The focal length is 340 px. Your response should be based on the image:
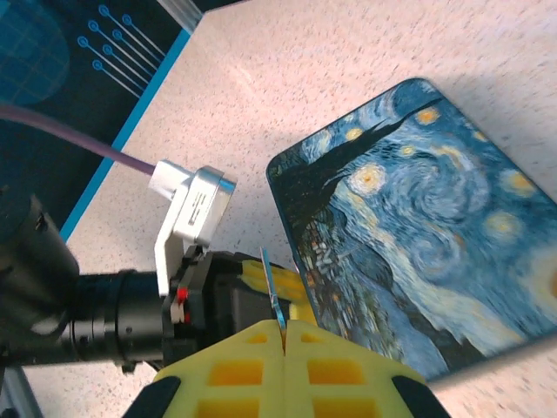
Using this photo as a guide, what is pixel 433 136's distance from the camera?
0.203 meters

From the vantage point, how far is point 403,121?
22.0 centimetres

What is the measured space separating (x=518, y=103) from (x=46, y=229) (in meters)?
0.332

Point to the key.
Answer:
(273, 292)

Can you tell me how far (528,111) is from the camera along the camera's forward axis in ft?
0.838

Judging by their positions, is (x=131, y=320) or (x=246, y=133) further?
(x=246, y=133)

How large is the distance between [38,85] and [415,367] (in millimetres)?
718

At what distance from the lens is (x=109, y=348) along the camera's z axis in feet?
0.660

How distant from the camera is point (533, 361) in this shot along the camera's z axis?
0.195 meters

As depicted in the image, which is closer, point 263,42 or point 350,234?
point 350,234

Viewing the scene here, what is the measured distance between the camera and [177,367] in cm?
6.7

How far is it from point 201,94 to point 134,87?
246 millimetres

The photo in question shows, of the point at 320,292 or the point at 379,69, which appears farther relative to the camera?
the point at 379,69

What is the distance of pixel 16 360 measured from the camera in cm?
19.8

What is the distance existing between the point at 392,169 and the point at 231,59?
0.433 meters

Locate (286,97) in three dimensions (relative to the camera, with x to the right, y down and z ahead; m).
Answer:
(0.009, -0.143, 0.426)

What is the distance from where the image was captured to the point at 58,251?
0.592 feet

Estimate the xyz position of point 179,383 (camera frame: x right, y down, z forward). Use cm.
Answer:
(-1.8, 3.1, 6.2)
